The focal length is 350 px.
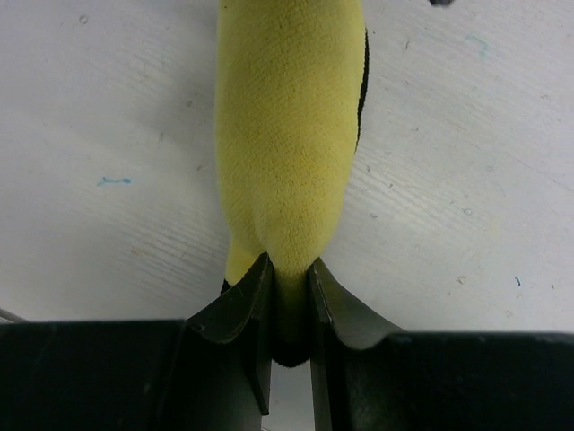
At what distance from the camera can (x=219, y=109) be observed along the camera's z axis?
0.432 feet

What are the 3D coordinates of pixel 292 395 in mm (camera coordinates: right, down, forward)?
(-1, 90, 181)

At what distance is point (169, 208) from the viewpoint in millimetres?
176

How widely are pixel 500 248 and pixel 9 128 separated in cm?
25.6

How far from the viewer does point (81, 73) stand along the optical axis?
171 mm

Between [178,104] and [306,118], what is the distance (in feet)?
0.271

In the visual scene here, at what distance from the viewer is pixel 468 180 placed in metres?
0.182

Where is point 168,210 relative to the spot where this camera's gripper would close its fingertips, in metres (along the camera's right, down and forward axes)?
(-0.062, -0.023, 0.026)

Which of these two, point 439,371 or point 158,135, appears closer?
point 439,371

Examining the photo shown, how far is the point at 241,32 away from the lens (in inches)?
4.85

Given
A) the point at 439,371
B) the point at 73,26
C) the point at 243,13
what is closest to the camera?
the point at 439,371

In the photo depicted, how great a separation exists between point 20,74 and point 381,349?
21.3 centimetres

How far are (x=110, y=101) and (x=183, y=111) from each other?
36mm

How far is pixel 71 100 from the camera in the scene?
172mm

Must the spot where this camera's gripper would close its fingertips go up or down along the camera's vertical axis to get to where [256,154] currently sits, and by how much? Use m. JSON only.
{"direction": "up", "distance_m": 0.041}

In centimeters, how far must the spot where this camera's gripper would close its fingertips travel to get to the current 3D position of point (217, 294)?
5.1

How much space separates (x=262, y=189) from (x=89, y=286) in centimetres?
11.3

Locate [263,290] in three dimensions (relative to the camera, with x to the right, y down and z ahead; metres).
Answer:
(-0.009, 0.020, 0.103)

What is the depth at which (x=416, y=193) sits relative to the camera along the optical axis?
0.181 metres

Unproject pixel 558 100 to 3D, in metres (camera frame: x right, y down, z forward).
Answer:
(0.138, -0.063, 0.183)

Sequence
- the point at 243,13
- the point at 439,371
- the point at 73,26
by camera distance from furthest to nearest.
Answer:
the point at 73,26 > the point at 243,13 > the point at 439,371

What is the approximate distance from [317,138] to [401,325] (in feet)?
0.371

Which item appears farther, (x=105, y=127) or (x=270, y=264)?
(x=105, y=127)

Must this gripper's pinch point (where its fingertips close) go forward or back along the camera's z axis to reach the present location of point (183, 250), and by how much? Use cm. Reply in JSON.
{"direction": "forward", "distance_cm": 2.8}

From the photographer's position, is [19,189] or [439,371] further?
[19,189]

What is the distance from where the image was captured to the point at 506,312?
0.186 metres

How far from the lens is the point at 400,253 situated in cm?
18.2
